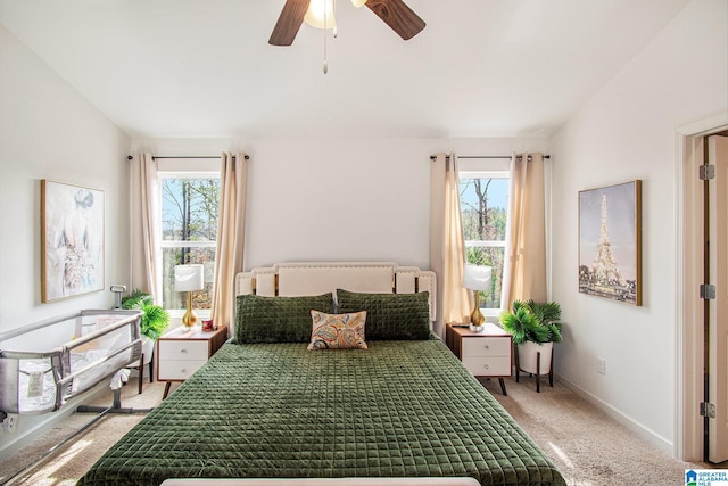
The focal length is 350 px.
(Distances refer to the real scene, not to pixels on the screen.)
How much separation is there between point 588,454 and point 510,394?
2.90 ft

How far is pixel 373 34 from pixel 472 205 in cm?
202

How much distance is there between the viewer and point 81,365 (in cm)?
244

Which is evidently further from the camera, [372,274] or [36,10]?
[372,274]

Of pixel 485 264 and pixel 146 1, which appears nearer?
pixel 146 1

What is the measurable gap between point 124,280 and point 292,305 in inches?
74.8

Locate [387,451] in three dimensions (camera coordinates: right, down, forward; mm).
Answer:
(92, 819, 1365)

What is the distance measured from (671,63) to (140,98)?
156 inches

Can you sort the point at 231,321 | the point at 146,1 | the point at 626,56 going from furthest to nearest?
the point at 231,321 > the point at 626,56 > the point at 146,1

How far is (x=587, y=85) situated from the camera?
285cm

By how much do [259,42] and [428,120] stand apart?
1.62 meters

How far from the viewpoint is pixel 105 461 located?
129 centimetres

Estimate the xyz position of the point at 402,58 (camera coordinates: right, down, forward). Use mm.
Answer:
(286, -1381, 2600)

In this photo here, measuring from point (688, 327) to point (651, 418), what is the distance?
734 millimetres

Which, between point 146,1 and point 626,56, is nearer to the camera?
point 146,1

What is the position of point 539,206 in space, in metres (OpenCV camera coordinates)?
(1.79, -0.37, 3.54)

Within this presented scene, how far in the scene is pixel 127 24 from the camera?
2268 millimetres

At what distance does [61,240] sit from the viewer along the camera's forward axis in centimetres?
269

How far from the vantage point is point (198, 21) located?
2250 mm

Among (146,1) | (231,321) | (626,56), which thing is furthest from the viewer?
(231,321)

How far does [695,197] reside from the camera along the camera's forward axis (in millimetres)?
2188

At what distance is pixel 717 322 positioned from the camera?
217 cm

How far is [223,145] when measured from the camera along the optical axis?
360cm
